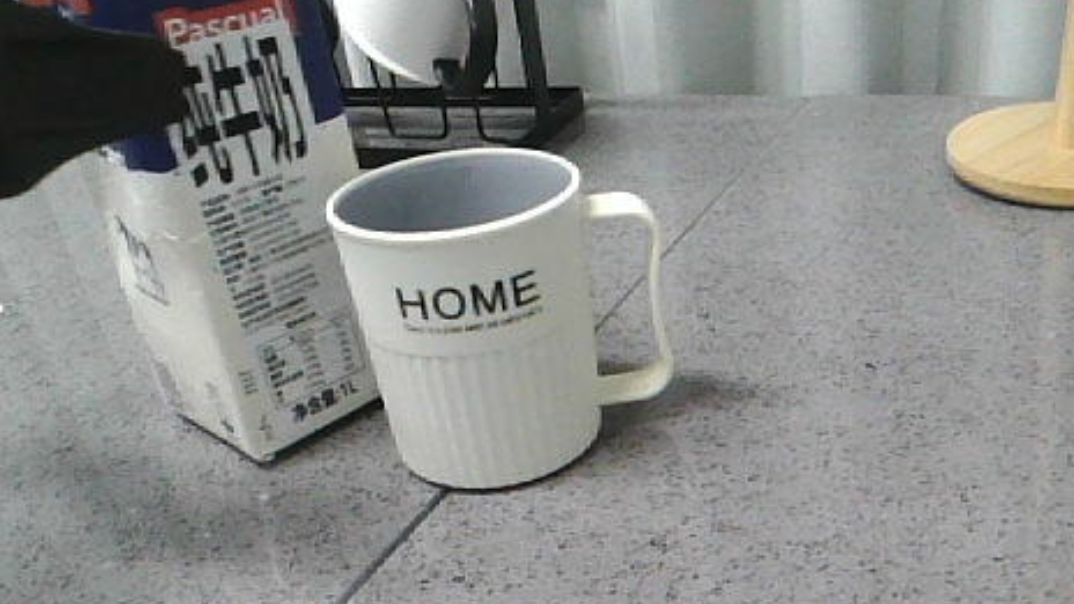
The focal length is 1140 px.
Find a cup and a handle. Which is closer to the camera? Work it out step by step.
Cup: at (459, 241), depth ≈ 34.1 cm
Handle: at (644, 382), depth ≈ 42.1 cm
Compare the depths: 34.1 < 42.1
Answer: cup
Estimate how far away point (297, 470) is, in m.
0.416
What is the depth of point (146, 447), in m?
0.440
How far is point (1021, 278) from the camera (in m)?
0.497
